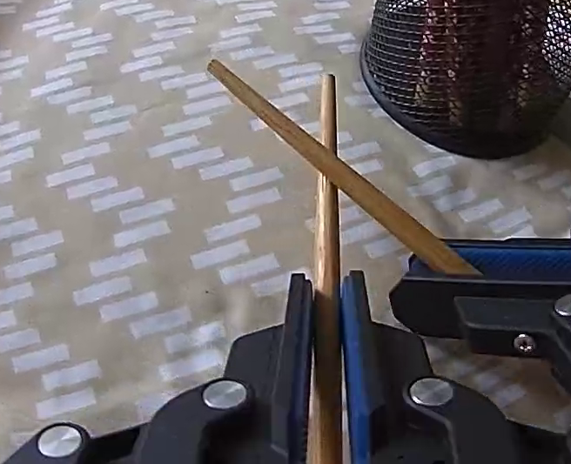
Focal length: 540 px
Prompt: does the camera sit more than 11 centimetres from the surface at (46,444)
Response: No

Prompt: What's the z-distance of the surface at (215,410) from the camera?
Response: Estimated at 8.1 centimetres.

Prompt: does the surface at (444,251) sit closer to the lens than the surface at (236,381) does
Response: No

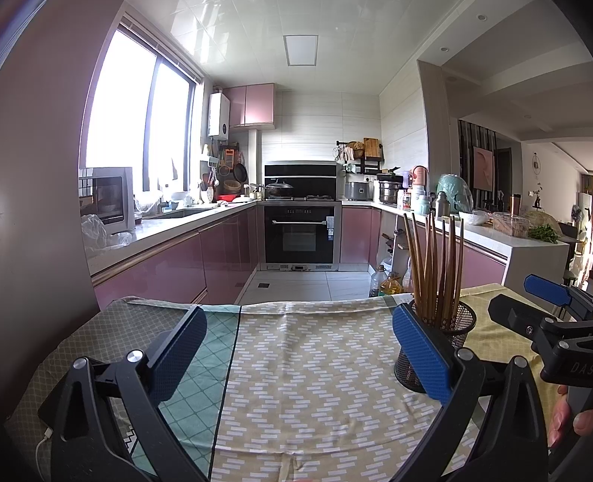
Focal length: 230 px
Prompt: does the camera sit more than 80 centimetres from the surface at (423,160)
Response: Yes

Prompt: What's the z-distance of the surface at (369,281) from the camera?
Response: Estimated at 229.3 centimetres.

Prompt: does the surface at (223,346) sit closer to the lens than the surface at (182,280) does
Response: Yes

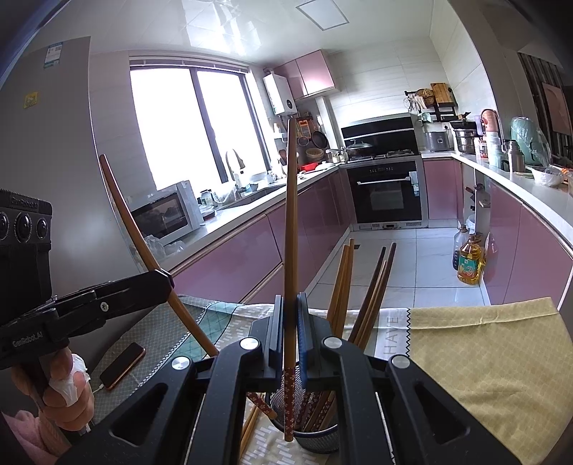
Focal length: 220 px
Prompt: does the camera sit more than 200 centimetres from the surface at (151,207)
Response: No

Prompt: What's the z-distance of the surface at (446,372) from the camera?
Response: Estimated at 19.6 centimetres.

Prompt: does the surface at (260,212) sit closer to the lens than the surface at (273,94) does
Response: Yes

